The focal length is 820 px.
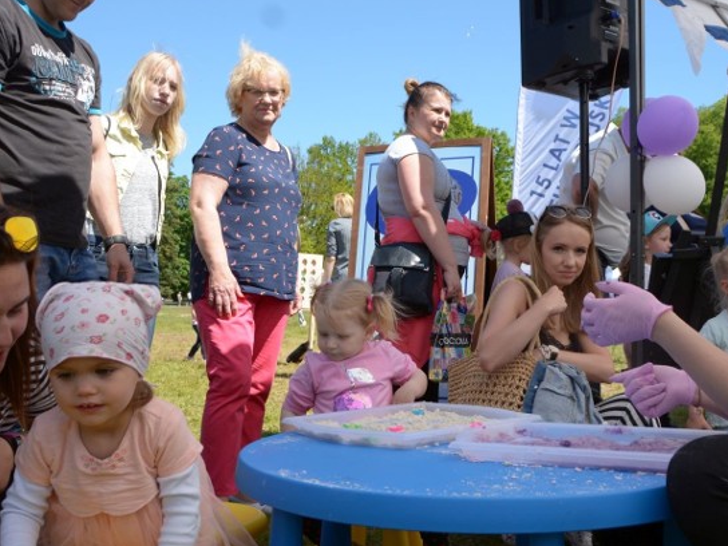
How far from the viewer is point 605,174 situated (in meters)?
5.01

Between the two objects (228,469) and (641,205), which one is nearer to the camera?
(228,469)

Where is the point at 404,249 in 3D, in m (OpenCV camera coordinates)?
(0.16, -0.09, 3.14)

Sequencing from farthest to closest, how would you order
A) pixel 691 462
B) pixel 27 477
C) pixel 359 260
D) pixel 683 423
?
pixel 359 260, pixel 683 423, pixel 27 477, pixel 691 462

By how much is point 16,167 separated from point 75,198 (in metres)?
0.19

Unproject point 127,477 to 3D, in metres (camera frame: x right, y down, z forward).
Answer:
(-0.44, 0.38, 1.55)

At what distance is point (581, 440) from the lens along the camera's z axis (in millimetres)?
1572

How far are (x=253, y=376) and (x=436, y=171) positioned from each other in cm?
106

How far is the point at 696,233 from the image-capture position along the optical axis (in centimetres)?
472

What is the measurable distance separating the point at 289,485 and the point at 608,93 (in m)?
4.24

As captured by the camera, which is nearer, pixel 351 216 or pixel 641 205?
pixel 641 205

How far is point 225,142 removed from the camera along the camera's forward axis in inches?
116

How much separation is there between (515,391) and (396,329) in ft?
2.51

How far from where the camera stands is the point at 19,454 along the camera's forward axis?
5.13 feet

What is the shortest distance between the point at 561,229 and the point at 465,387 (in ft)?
2.15

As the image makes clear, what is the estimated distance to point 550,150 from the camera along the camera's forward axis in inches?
314

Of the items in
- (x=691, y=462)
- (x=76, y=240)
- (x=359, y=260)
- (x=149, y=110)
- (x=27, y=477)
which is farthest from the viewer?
(x=359, y=260)

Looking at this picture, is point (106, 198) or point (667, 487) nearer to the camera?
point (667, 487)

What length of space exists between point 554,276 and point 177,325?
12987 mm

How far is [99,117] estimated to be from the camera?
281 centimetres

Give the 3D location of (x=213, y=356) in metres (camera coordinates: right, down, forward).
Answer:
(-0.52, 0.29, 2.88)

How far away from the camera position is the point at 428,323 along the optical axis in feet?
10.5

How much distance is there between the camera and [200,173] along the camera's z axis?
290 cm
